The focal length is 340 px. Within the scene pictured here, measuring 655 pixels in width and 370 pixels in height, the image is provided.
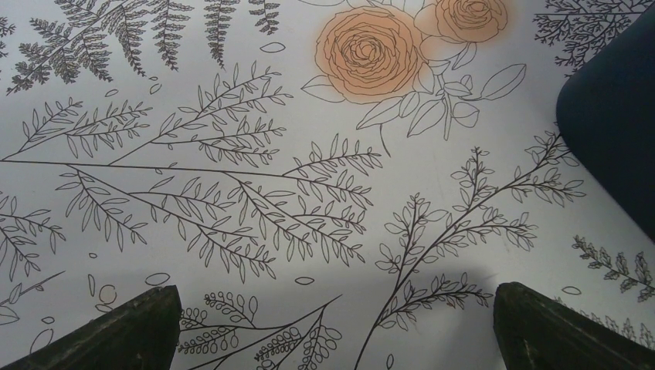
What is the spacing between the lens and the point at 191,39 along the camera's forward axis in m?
0.127

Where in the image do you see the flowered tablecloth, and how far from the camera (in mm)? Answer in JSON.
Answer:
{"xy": [232, 154], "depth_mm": 115}

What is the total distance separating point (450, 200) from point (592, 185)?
0.148 ft

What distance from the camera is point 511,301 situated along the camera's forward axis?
0.279ft

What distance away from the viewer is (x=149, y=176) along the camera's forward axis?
0.376 ft

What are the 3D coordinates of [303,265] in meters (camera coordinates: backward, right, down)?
(-0.104, -0.008, 0.025)

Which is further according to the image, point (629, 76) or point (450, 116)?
point (450, 116)

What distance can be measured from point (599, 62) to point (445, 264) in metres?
0.071

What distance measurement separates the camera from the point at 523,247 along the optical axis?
10.2 cm

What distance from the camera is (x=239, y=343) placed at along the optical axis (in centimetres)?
10.0

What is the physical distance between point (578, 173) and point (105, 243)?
0.156 meters

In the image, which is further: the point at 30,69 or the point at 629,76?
the point at 30,69

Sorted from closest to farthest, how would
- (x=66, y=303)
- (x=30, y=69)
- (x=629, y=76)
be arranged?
(x=629, y=76) < (x=66, y=303) < (x=30, y=69)

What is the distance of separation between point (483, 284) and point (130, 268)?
0.364 ft

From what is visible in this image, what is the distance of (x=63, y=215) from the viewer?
0.370 ft

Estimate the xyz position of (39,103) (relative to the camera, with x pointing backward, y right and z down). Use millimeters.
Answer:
(-124, -109, -30)

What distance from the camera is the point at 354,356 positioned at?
97mm

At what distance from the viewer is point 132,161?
0.116 m
